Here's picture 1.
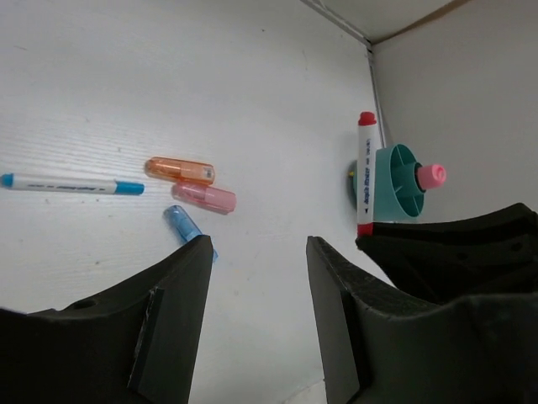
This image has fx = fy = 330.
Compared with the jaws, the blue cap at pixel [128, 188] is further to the left in the image.
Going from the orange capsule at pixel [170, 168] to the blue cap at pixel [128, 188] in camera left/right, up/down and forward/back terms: 3.5 centimeters to the left, 2.5 centimeters down and 3.5 centimeters back.
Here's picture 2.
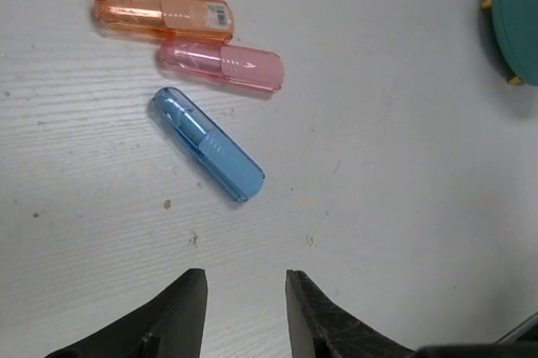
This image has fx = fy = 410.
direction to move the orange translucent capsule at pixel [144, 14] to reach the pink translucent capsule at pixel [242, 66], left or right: right
